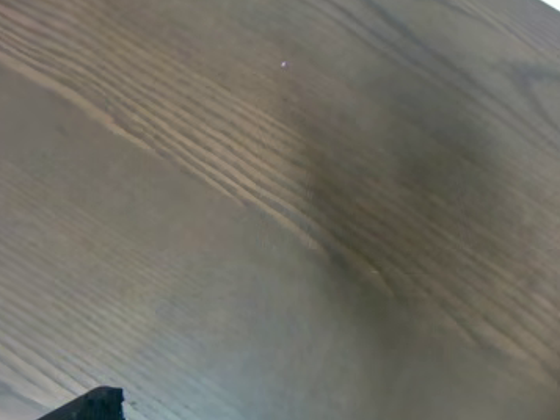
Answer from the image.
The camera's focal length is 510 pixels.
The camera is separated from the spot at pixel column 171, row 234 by 40.1 centimetres.
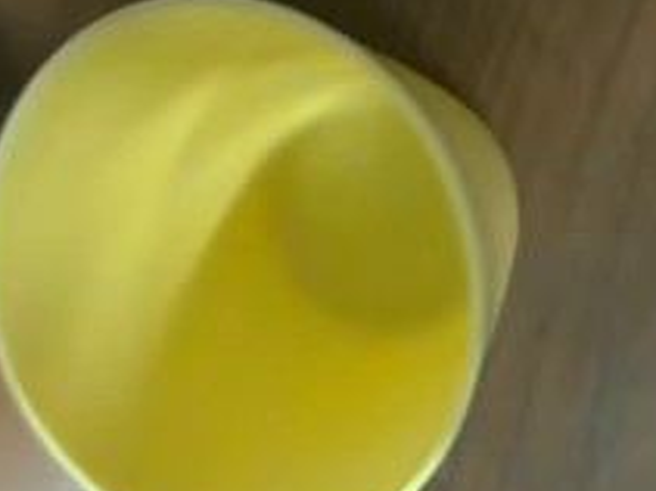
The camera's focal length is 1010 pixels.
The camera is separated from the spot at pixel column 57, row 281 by 16.4 centimetres.
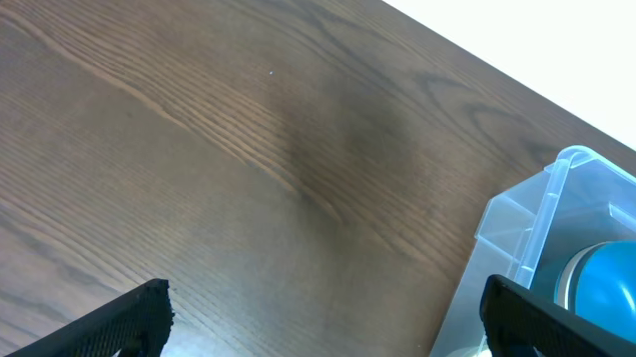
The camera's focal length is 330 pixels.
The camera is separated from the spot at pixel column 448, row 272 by 40.6 centimetres.
